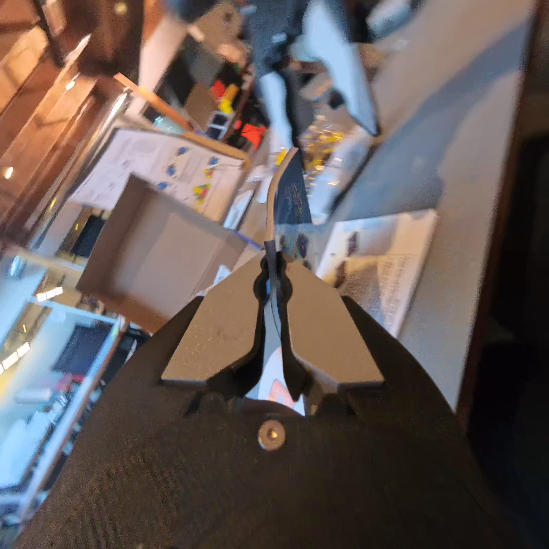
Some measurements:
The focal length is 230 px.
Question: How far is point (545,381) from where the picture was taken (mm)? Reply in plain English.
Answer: Close to 198mm.

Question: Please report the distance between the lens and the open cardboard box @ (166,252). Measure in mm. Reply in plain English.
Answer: That's 545mm.

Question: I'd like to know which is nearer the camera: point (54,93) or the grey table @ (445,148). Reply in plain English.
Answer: The grey table @ (445,148) sits closer.

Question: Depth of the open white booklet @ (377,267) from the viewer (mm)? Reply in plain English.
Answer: It's 254mm away.

